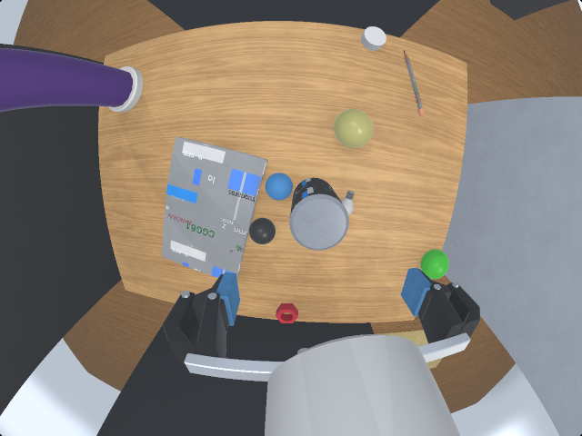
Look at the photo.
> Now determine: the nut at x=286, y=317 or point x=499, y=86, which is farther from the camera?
Point x=499, y=86
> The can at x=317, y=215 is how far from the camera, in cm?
23.8 centimetres
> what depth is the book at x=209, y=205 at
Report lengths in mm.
357 millimetres
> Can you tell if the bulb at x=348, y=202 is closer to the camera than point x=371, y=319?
Yes
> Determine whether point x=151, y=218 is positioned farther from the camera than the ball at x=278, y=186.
Yes
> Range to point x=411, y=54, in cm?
26.7 centimetres
